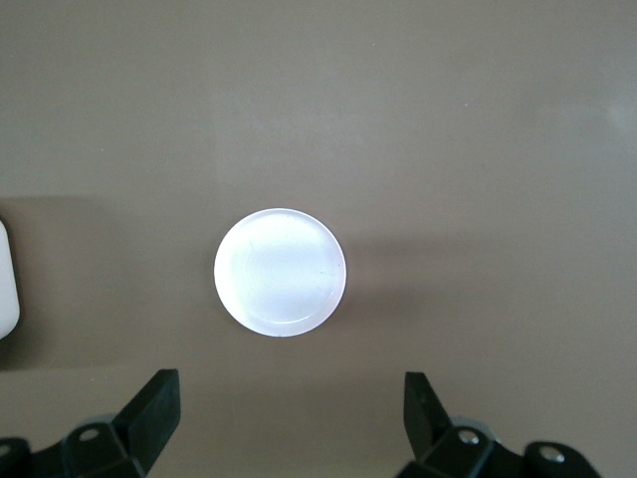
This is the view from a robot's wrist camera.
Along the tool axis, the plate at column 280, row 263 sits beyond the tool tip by 39 centimetres.
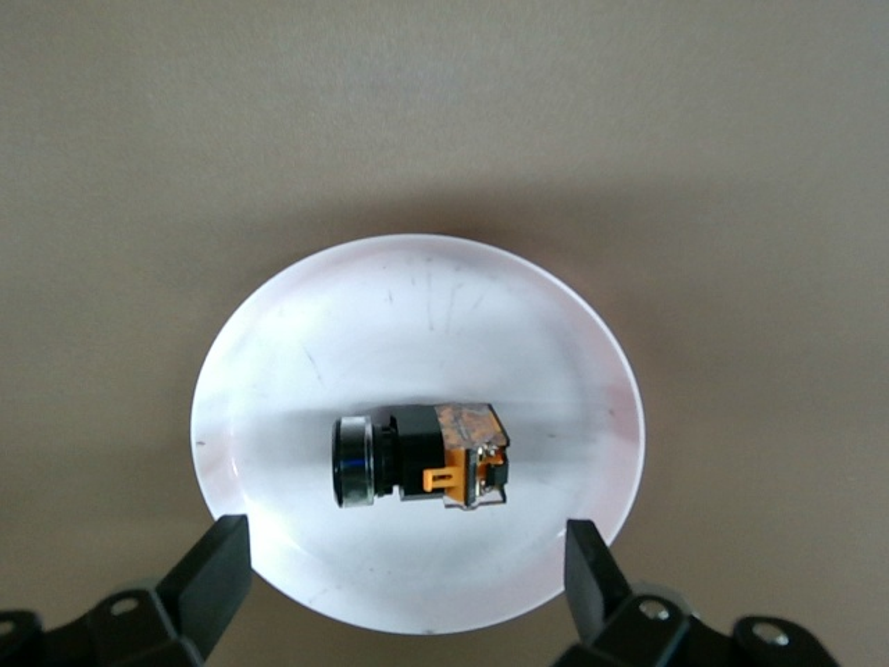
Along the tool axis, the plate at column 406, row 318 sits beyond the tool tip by 6 centimetres.
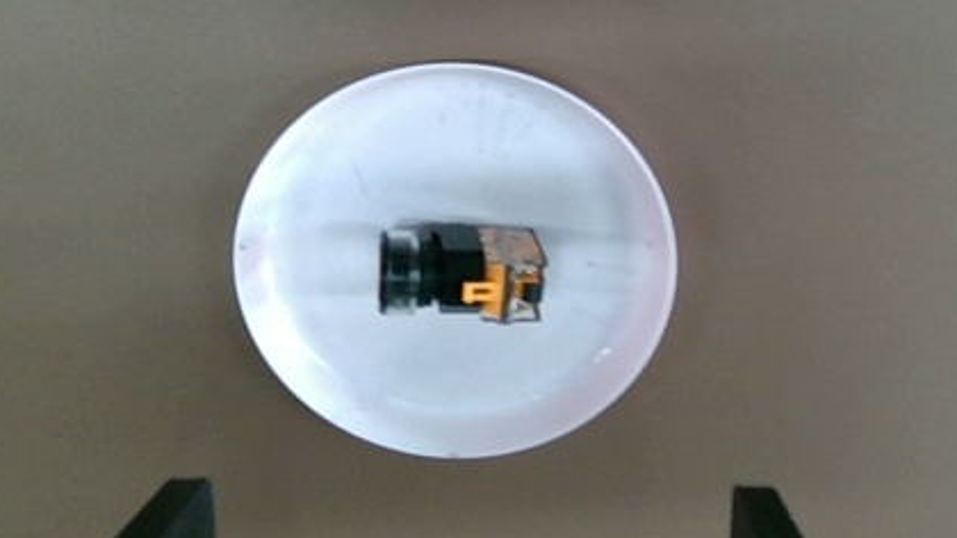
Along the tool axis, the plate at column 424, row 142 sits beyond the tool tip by 21 centimetres.
